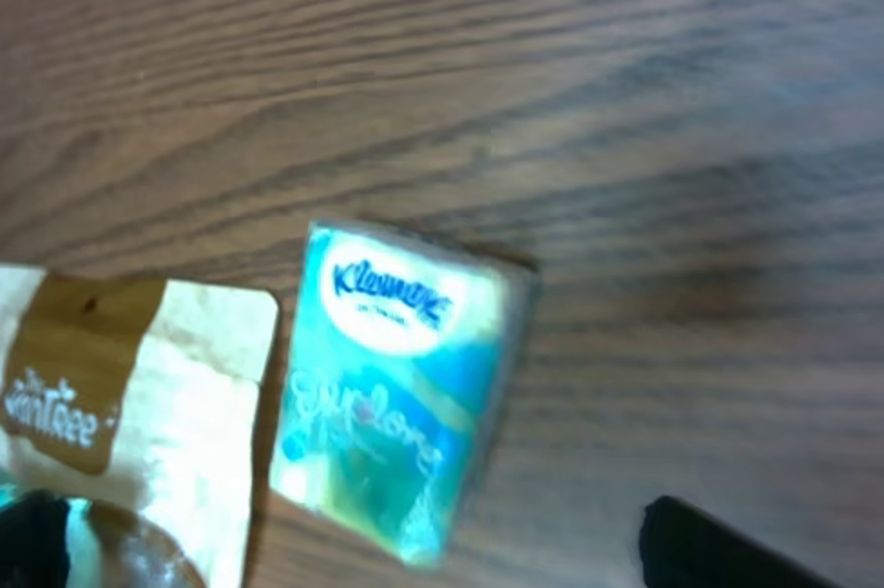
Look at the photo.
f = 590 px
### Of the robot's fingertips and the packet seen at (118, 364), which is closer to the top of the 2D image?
the packet seen at (118, 364)

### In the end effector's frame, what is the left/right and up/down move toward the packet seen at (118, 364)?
left: 81 millimetres, down: 24 millimetres

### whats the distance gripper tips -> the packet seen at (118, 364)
124 millimetres

